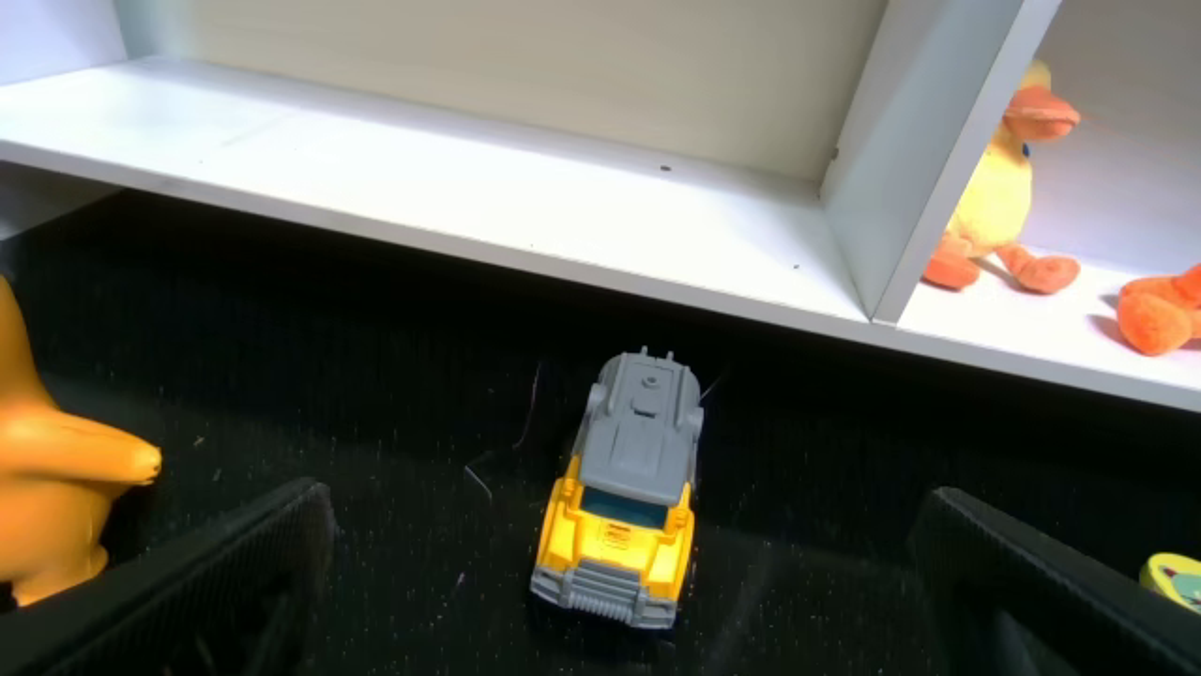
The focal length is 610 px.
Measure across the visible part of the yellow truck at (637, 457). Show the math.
True size: about 10.8 cm
Edges: (598, 614), (662, 359)
Size in pixels = sqrt((662 - 598)^2 + (614 - 359)^2) = 263 px
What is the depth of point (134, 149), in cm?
32.7
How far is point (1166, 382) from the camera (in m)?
0.265
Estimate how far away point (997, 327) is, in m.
0.293
